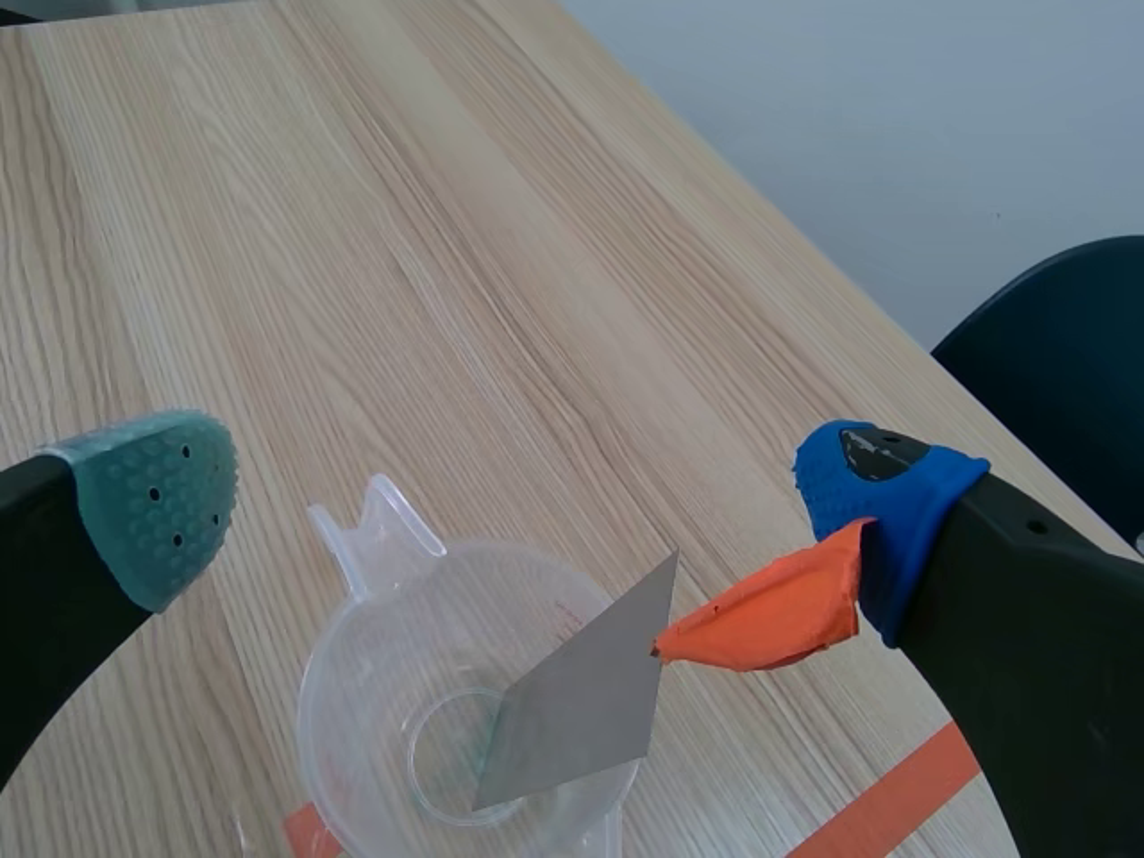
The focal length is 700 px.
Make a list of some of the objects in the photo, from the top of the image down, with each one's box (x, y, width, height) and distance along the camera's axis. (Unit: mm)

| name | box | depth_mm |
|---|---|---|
| dark chair | [933, 236, 211, 315] | 409 |
| clear plastic measuring cup | [297, 475, 341, 383] | 274 |

